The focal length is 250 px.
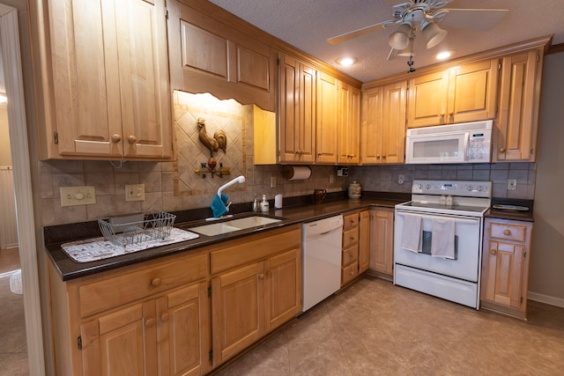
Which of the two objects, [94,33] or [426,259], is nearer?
[94,33]

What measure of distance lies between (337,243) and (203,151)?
1516 mm

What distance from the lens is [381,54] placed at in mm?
2432

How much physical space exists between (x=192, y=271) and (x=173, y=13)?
153 cm

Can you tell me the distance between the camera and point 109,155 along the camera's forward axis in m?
1.33

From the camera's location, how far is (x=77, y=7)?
120 cm

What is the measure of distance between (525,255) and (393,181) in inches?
61.0

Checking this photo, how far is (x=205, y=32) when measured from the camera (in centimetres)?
169

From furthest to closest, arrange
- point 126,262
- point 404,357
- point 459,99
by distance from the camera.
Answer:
point 459,99 > point 404,357 > point 126,262

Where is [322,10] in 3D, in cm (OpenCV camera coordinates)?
(28, -124, 176)

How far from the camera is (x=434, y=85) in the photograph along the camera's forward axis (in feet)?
9.08

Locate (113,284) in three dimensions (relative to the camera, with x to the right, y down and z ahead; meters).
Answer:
(-0.75, 0.43, 1.13)

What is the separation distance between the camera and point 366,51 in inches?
93.4

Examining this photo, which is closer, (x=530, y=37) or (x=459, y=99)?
(x=530, y=37)

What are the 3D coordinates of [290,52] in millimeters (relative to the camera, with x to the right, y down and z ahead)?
(76, -1233, 2311)

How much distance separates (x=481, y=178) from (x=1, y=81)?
481cm

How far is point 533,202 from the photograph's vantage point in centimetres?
249

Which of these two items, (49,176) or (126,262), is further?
(49,176)

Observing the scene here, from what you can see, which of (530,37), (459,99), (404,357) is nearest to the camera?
(404,357)

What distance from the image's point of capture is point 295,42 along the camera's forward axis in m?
2.24

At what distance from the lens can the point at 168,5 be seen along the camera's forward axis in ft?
4.97

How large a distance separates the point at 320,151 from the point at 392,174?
130 cm

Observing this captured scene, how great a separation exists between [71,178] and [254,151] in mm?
1420
